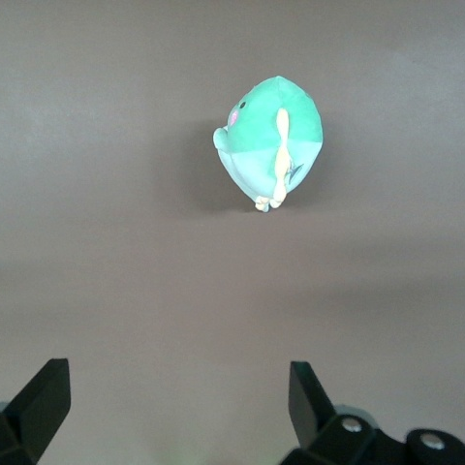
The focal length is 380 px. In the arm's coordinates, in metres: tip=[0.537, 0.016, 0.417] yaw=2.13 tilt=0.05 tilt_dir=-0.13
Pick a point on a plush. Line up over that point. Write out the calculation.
Plush: pixel (268, 144)
Going straight down, the gripper lands at: (207, 230)
Offset right in the image ≈ 0.070 m
Offset up in the image ≈ 0.114 m
Image right, in the arm's axes = (cos(yaw), sin(yaw)) = (cos(2.13), sin(2.13)) = (-0.531, 0.848)
Image up, in the arm's axes = (-sin(yaw), cos(yaw)) = (-0.848, -0.531)
Move = offset right × image right + offset up × image up = 0.070 × (-0.531, 0.848) + 0.114 × (-0.848, -0.531) = (-0.134, -0.001) m
Target = tip + move = (0.537, 0.016) + (-0.134, -0.001) = (0.403, 0.015) m
Distance to move = √((-0.134)² + (-0.001)²) = 0.134 m
Lined up to begin with (within 0.02 m)? 0.134 ≥ 0.02, so no
